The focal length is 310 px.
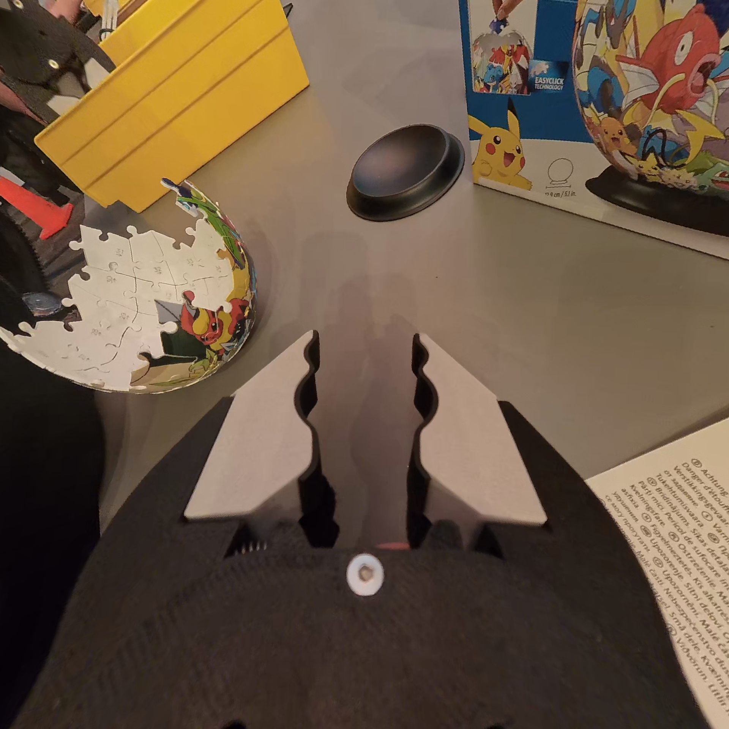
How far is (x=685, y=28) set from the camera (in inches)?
3.69

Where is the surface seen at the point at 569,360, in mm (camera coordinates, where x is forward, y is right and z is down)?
(142, 95, -2)

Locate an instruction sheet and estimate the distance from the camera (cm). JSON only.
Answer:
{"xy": [678, 552], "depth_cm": 10.5}

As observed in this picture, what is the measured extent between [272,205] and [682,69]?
0.274m

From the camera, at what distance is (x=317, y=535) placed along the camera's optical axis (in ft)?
0.500

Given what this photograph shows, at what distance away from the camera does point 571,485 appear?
0.225ft

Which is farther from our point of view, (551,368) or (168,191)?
(168,191)

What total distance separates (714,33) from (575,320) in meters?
0.096

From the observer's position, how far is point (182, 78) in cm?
30.9

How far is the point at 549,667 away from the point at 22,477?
0.906ft

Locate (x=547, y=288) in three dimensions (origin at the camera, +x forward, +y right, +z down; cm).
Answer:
(15.9, 9.5, -3.9)

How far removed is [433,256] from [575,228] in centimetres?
7.7

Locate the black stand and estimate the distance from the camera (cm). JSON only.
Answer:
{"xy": [406, 173], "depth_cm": 21.6}

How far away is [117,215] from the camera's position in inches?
16.51

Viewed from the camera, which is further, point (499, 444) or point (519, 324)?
point (519, 324)

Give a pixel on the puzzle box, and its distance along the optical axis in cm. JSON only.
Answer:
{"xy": [591, 98], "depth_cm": 12.4}

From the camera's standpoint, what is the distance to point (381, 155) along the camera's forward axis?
235mm

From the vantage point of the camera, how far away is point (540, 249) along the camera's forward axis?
16.9 cm

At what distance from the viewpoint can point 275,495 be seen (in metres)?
0.065

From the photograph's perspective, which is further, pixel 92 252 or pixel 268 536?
pixel 92 252
